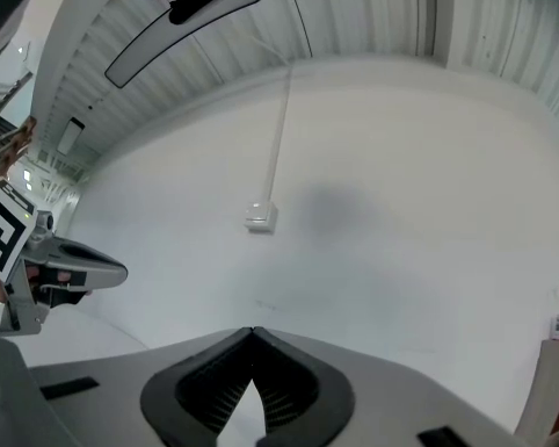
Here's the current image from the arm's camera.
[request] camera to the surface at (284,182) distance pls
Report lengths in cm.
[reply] 60.2 centimeters
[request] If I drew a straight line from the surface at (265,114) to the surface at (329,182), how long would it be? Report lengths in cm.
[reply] 53.1 centimeters
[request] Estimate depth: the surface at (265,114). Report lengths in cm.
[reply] 81.0 centimeters
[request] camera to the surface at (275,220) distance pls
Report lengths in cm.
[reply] 54.8 centimeters
